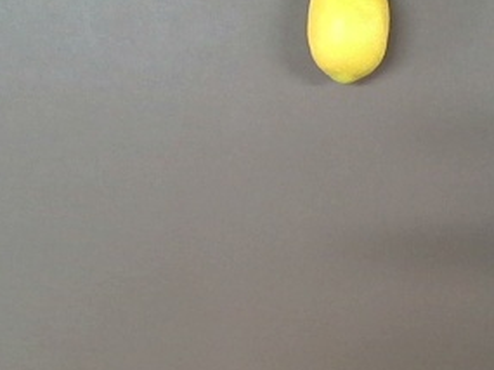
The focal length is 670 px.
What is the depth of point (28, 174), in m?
0.584
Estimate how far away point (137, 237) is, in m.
0.596
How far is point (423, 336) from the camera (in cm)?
61.4
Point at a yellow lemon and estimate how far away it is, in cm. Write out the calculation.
Pixel: (347, 14)
Endpoints: (309, 20), (389, 20)
Size in the image = 389 - 309 = 80 px
Real size ≈ 6.0 cm
Depth = focal length * real size / size in the image = 670 * 6.0 / 80 = 50.2 cm
